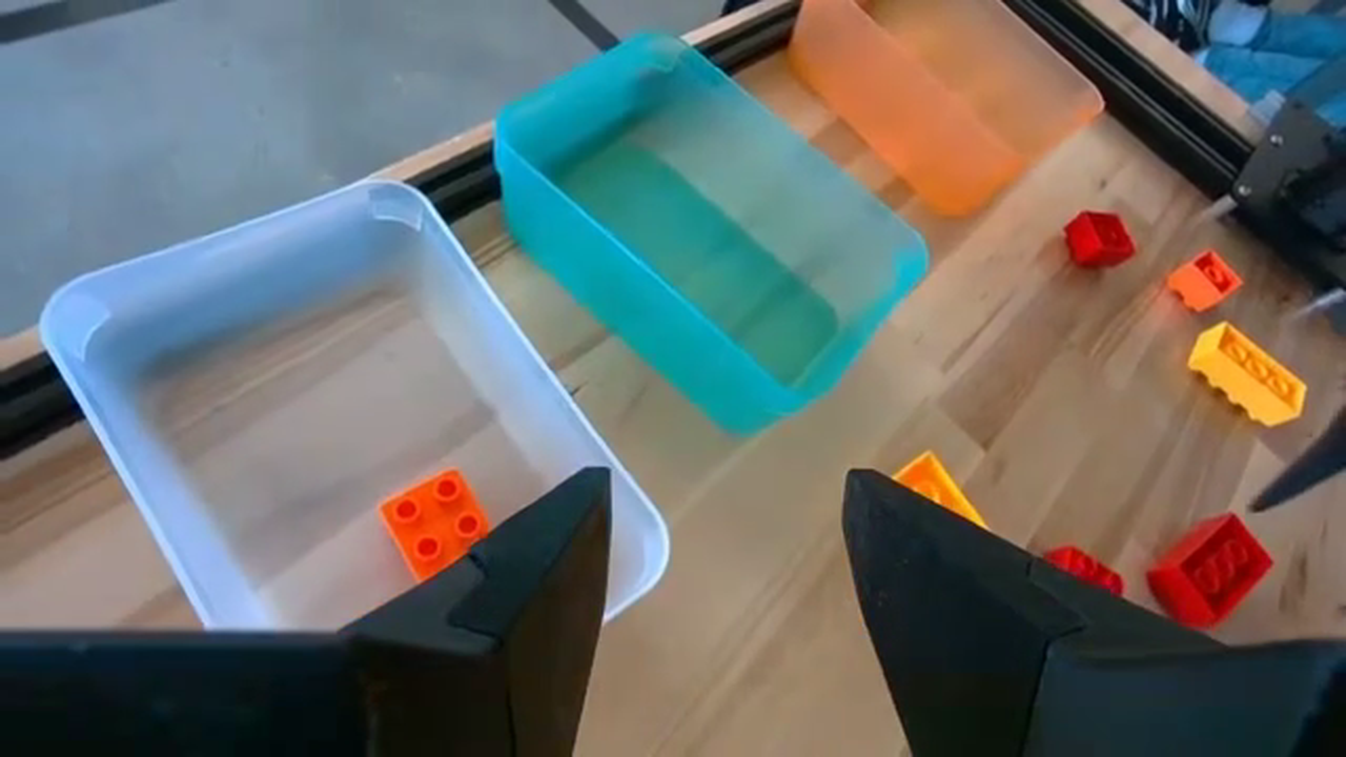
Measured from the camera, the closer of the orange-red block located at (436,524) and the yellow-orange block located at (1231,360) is the orange-red block.
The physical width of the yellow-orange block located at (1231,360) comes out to 1.4 inches.
